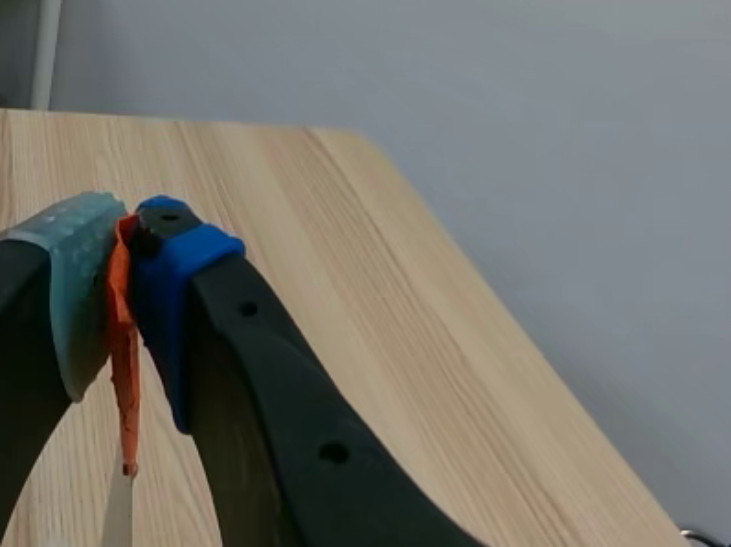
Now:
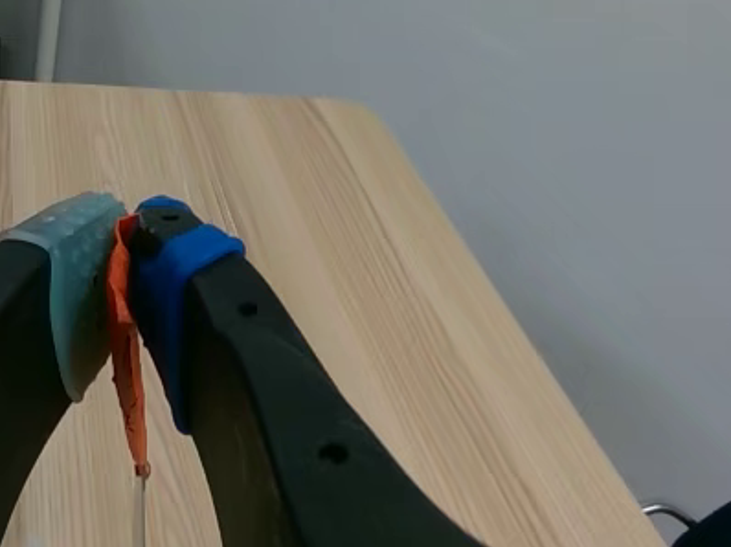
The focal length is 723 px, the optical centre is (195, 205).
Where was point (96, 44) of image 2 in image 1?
[90, 89]
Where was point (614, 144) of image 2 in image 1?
[608, 171]
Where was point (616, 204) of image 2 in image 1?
[613, 232]
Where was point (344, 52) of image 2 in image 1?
[337, 89]
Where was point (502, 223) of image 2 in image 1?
[500, 255]
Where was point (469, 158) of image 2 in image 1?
[465, 191]
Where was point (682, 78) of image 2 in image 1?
[671, 103]
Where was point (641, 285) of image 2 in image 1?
[644, 313]
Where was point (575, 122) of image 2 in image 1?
[569, 150]
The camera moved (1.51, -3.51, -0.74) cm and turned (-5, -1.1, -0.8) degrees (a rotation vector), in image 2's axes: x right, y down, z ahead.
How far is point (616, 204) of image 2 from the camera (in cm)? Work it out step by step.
Match in image 1: (613, 232)
Lens distortion: small
Without the rotation = (613, 232) rotated by (5, 1.1, 0.8) degrees = (632, 175)
Shift in y = 175 - 204 = -29 px
Pixels from centre = 175 - 205 = -30 px
Depth = (focal length · move down - pixels from centre · move ahead) / shift = (723 · (-3.51) - (-30) · (-0.74)) / (-29) = (-2537.73 - 22.2) / (-29) = -2559.93 / (-29) = 88.3 cm
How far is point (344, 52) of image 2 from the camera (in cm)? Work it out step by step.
Match in image 1: (337, 89)
Lens distortion: small
Without the rotation = (337, 89) rotated by (5, 1.1, 0.8) degrees = (356, 25)
Shift in y = 25 - 52 = -27 px
Pixels from centre = 25 - 205 = -180 px
Depth = (focal length · move down - pixels from centre · move ahead) / shift = (723 · (-3.51) - (-180) · (-0.74)) / (-27) = (-2537.73 - 133.2) / (-27) = -2670.93 / (-27) = 98.9 cm
